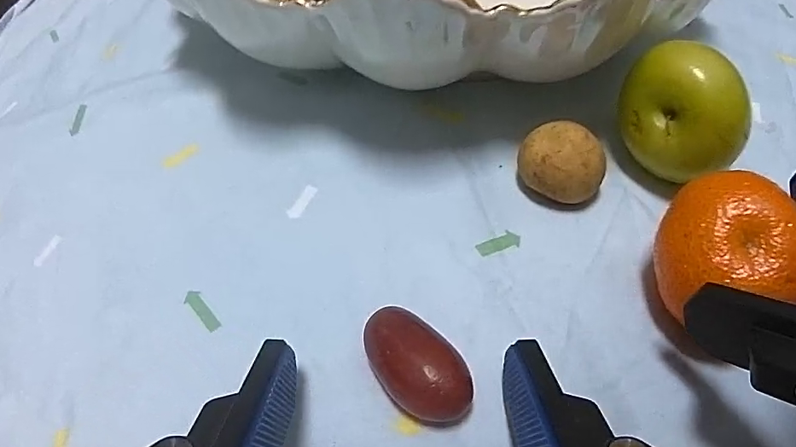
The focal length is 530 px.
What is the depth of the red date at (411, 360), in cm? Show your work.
True size ≈ 3.3 cm
Opposite edges: (372, 315), (462, 420)
Size in the image = √((462 − 372)² + (420 − 315)²) = 138 px
Depth = focal length × true size / size in the image = 530 × 3.3 / 138 = 12.7 cm
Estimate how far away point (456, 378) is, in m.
0.12
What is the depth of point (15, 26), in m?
0.27
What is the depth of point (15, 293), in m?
0.14
